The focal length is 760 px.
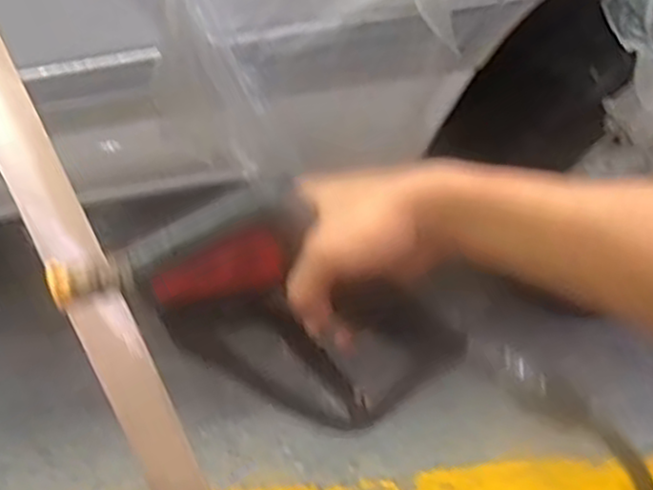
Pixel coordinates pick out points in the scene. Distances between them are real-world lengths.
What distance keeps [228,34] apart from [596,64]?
1.807 feet

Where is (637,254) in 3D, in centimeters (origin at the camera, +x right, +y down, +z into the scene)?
(13.9, 0.4, 34.0)

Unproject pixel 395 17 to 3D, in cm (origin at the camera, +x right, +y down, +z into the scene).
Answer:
(9.1, -30.2, 101.1)

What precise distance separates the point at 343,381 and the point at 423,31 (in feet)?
2.16

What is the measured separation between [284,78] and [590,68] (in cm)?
46.7

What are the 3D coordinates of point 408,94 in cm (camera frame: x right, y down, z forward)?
(11.7, -21.4, 108.2)

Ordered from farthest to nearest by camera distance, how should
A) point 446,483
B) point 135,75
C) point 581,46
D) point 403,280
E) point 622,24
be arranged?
1. point 446,483
2. point 581,46
3. point 135,75
4. point 622,24
5. point 403,280

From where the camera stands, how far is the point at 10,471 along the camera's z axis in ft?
4.90

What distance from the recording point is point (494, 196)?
38.5 cm

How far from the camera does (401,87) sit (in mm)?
1075

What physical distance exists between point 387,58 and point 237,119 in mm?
223

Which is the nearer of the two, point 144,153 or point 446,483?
point 144,153

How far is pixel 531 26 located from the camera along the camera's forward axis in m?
1.14

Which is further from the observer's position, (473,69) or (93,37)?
(473,69)

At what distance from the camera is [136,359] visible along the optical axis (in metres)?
0.57

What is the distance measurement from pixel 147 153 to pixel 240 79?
0.20m

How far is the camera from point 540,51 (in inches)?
45.48

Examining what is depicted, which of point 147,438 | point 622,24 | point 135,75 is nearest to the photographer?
point 147,438

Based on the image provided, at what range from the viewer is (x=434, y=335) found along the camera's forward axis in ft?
1.55

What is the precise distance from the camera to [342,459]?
1466mm

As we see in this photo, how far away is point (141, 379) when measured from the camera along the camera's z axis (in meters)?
0.57

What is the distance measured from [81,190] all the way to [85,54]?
0.26 m

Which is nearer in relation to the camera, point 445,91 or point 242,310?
point 242,310
